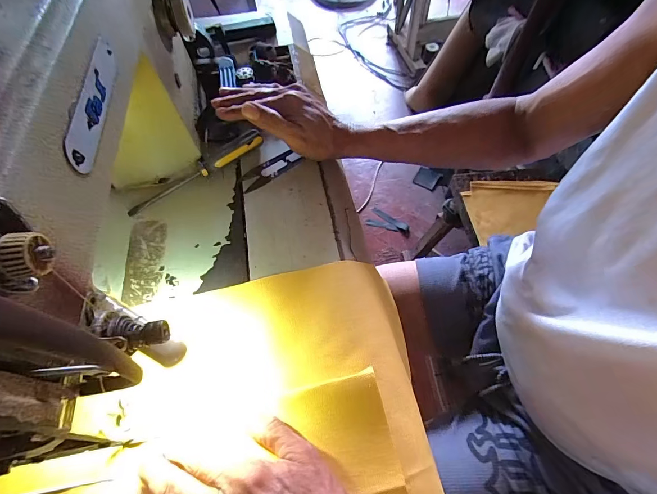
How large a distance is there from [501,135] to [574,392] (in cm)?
27.2

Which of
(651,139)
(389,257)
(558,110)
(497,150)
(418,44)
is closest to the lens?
(651,139)

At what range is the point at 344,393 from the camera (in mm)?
270

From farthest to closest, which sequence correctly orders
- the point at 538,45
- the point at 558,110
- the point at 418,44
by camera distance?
the point at 418,44 > the point at 538,45 > the point at 558,110

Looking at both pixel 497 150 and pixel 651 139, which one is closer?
pixel 651 139

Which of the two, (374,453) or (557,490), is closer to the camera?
(374,453)

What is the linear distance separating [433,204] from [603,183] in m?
1.062

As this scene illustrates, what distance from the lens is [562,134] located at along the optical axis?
0.365 metres

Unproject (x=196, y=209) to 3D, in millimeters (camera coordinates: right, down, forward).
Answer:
(-149, -43, 379)

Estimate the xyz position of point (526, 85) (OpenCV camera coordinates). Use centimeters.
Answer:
(47.8, -38.9, 81.4)

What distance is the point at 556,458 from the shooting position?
384mm

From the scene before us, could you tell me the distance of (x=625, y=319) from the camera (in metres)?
0.266

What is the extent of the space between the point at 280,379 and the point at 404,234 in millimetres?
1045

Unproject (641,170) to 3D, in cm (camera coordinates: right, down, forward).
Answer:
(22.4, -5.5, 24.3)

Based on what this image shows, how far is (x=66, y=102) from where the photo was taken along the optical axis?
0.167m

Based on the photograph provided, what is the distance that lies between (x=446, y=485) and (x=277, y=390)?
0.255 metres

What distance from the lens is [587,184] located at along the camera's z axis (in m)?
0.295

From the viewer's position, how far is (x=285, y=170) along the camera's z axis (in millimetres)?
398

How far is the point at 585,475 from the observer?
373 millimetres

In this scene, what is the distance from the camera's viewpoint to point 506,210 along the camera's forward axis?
738 mm

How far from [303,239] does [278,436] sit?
7.10 inches

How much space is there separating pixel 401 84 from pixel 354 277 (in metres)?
1.671

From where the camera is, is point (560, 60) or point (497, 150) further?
point (560, 60)
